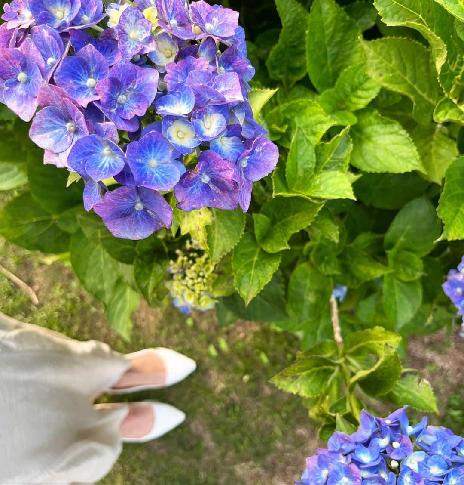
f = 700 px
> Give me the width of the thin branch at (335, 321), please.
around 0.009 meters
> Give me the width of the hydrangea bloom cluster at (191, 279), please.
around 0.058 meters
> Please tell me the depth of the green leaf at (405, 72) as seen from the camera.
around 0.669 meters
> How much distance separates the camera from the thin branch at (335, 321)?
around 0.812 meters
